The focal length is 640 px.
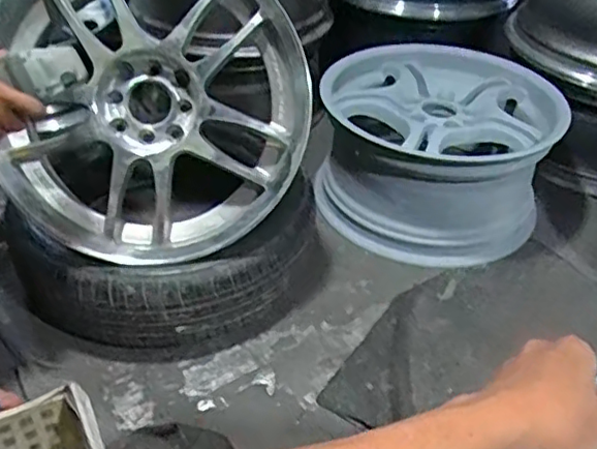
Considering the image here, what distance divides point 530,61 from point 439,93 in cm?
26.5

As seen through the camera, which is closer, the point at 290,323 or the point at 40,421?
the point at 40,421

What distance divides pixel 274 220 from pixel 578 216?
0.763 m

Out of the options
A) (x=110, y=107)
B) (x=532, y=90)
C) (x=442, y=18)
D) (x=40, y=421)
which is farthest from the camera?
(x=442, y=18)

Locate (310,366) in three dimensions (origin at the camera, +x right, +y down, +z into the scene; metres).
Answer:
(0.018, 0.217, 0.977)

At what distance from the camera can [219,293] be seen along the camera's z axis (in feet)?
3.131

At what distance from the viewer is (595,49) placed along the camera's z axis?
1.324 meters

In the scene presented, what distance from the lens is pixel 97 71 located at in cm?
90.1

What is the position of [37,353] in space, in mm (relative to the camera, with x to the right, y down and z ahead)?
(-398, 196, 975)

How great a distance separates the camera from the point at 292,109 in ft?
3.189

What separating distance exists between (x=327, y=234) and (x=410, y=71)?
0.395 meters

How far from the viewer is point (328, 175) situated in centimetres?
138.1

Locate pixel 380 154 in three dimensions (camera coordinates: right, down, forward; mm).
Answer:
(145, -123, 1128)

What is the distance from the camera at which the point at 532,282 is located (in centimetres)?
112.6

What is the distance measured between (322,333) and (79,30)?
2.015 ft

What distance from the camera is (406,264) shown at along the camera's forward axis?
120.2 cm

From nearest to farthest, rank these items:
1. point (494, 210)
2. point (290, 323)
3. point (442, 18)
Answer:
1. point (290, 323)
2. point (494, 210)
3. point (442, 18)

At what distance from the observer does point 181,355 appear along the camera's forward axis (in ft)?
3.262

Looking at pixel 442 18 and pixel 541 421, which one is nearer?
pixel 541 421

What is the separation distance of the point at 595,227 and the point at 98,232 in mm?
939

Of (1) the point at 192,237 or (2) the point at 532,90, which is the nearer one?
(1) the point at 192,237

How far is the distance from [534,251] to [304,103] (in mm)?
549

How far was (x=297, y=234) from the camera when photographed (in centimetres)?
102.0
